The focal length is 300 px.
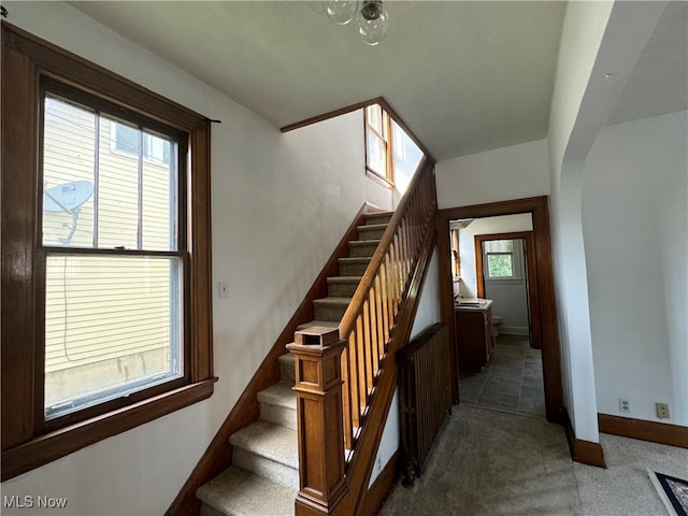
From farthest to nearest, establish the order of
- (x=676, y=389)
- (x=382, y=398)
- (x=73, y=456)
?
(x=676, y=389) > (x=382, y=398) > (x=73, y=456)

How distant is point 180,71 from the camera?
1.72 m

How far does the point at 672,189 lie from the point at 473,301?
304cm

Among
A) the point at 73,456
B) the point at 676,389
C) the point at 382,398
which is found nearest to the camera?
the point at 73,456

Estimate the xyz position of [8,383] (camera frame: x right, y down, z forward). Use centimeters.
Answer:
(-124, 46, 110)

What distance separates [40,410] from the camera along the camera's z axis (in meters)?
1.19

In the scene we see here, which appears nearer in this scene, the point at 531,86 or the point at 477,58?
the point at 477,58

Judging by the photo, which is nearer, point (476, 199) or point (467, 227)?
point (476, 199)

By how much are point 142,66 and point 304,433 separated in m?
2.03

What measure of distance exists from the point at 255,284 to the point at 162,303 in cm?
62

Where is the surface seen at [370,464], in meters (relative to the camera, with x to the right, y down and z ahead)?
(0.15, 1.20, 1.72)

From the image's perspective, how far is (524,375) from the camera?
404cm

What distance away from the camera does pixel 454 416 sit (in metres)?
2.97

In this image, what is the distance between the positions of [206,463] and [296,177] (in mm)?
2156

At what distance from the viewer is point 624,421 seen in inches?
96.9

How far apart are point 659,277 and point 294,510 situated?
313cm

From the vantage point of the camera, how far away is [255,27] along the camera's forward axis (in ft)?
4.59

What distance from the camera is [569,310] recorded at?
2209 millimetres

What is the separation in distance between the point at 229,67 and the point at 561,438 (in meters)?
3.69

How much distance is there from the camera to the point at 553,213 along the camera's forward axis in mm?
2617

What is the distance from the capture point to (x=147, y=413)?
4.89 feet

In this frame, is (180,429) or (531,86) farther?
(531,86)

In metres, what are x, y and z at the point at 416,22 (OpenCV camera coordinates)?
(0.34, -1.10, 1.39)
